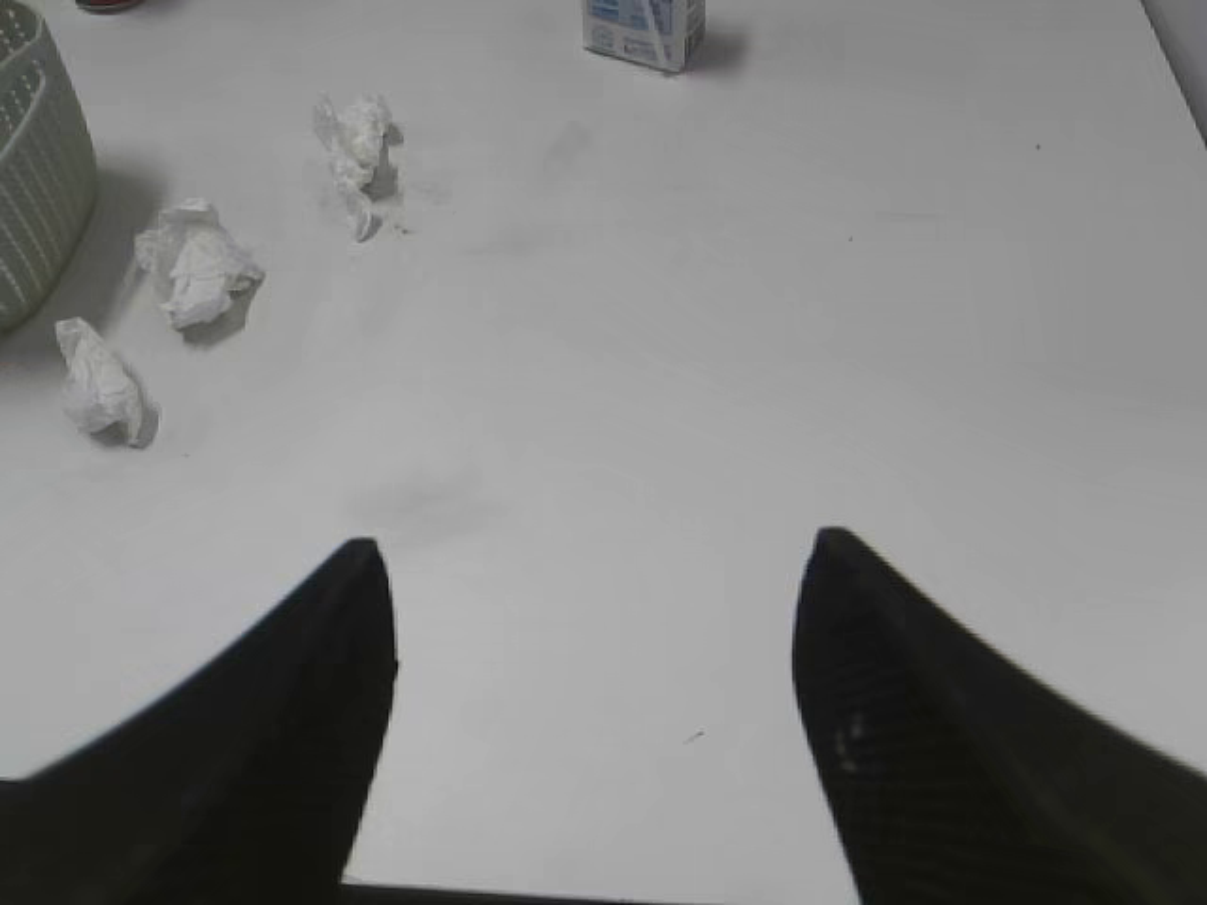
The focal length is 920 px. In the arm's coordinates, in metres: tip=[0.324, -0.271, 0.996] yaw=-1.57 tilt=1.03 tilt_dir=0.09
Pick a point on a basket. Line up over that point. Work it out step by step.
Basket: at (48, 161)
Spot straight below the gripper: (686, 865)
Offset right in the picture ~ -0.269 m
Offset up in the picture ~ 0.297 m
Picture right, in the arm's axes = (cos(yaw), sin(yaw)) = (cos(-1.57), sin(-1.57)) = (0.001, -1.000)
Picture up, in the arm's axes = (-sin(yaw), cos(yaw)) = (1.000, 0.001)
Move = offset right * picture right + offset up * picture up = -0.269 * (0.001, -1.000) + 0.297 * (1.000, 0.001) = (0.297, 0.269) m
Goal = tip + move = (0.324, -0.271) + (0.297, 0.269) = (0.621, -0.002) m
Distance to move = sqrt(0.297**2 + 0.269**2) = 0.401 m
Lined up before the move (within 0.02 m)? 0.401 >= 0.02, so no
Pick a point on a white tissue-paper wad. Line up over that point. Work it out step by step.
White tissue-paper wad: at (198, 264)
Spot straight below the gripper: (686, 865)
Offset right in the picture ~ -0.204 m
Offset up in the picture ~ 0.255 m
Picture right, in the arm's axes = (cos(yaw), sin(yaw)) = (cos(-1.57), sin(-1.57)) = (0.001, -1.000)
Picture up, in the arm's axes = (-sin(yaw), cos(yaw)) = (1.000, 0.001)
Move = offset right * picture right + offset up * picture up = -0.204 * (0.001, -1.000) + 0.255 * (1.000, 0.001) = (0.255, 0.204) m
Goal = tip + move = (0.324, -0.271) + (0.255, 0.204) = (0.579, -0.067) m
Distance to move = sqrt(0.255**2 + 0.204**2) = 0.327 m
Lined up before the move (within 0.02 m)? 0.327 >= 0.02, so no
